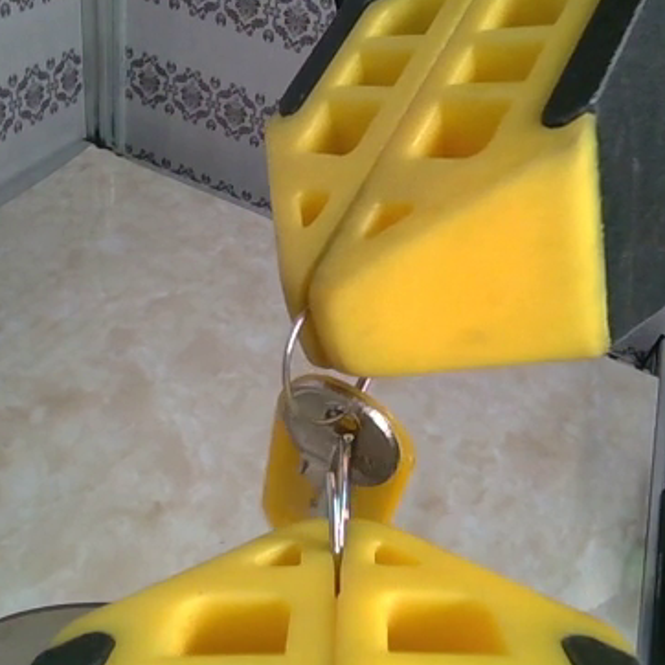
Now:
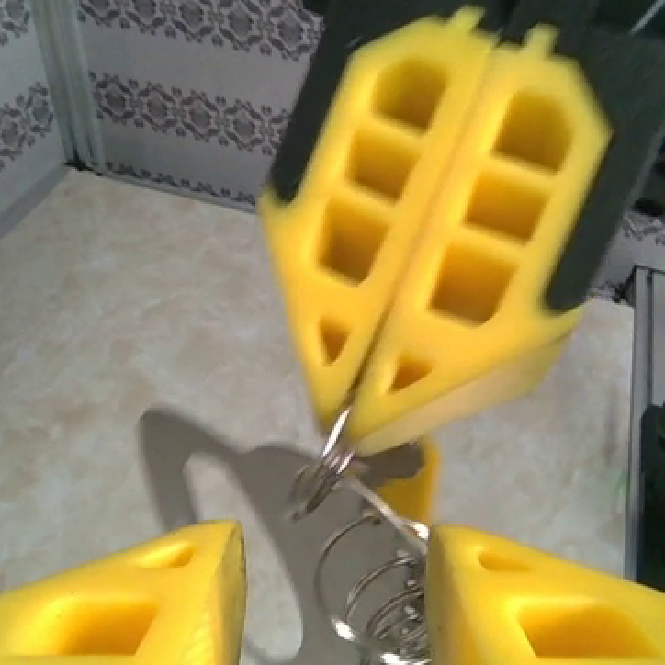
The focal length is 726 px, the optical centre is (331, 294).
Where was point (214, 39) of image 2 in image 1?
[265, 33]
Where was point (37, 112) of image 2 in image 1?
[66, 80]
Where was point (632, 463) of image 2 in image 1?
[649, 542]
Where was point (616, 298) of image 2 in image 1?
[638, 365]
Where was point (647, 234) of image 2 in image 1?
out of view
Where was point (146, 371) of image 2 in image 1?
[143, 365]
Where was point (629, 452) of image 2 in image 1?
[646, 529]
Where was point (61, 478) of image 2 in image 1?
[36, 467]
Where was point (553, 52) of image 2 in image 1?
moved
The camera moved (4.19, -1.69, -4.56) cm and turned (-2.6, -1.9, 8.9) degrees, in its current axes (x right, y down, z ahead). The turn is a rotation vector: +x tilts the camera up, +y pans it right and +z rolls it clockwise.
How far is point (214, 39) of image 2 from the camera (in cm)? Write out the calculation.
Match in image 1: (265, 33)
Lens distortion: small
Without the rotation = (265, 33) rotated by (2.6, 1.9, -8.9) degrees = (246, 8)
Parallax in x = 246 - 214 = 32 px
Pixels from centre = 246 - 331 = -85 px
Depth = (focal length · move right - pixels from centre · move ahead) / parallax = (726 · 4.19 - (-85) · (-4.56)) / 32 = (3041.94 - 387.6) / 32 = 2654.34 / 32 = 82.9 cm
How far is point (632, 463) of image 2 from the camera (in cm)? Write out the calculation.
Match in image 1: (649, 542)
Lens distortion: small
Without the rotation = (649, 542) rotated by (2.6, 1.9, -8.9) degrees = (706, 456)
Parallax in x = 706 - 632 = 74 px
Pixels from centre = 706 - 331 = 375 px
Depth = (focal length · move right - pixels from centre · move ahead) / parallax = (726 · 4.19 - 375 · (-4.56)) / 74 = (3041.94 - (-1710)) / 74 = 4751.94 / 74 = 64.2 cm
